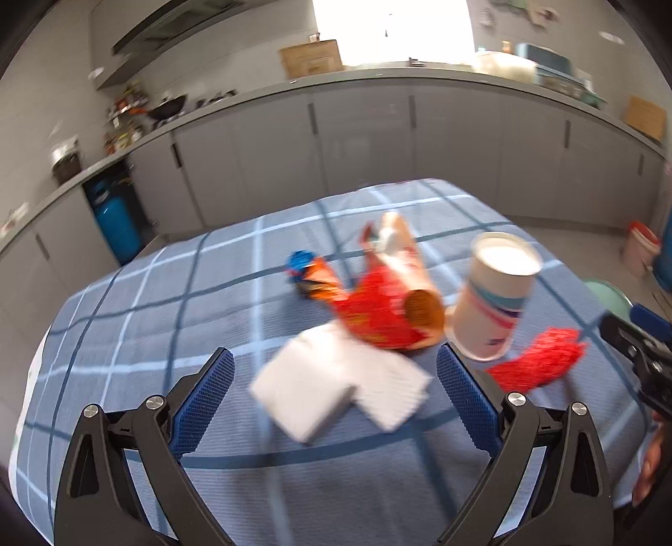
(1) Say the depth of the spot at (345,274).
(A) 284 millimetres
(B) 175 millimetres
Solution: (A) 284 millimetres
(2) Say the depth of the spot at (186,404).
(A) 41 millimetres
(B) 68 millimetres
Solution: (B) 68 millimetres
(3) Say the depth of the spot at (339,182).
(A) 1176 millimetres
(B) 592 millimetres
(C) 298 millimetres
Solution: (A) 1176 millimetres
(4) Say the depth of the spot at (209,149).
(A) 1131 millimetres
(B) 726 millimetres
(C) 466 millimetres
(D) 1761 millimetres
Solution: (A) 1131 millimetres
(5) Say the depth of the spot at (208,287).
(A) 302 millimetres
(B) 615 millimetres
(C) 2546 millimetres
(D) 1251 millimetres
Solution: (A) 302 millimetres
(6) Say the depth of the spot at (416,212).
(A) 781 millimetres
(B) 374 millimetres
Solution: (B) 374 millimetres
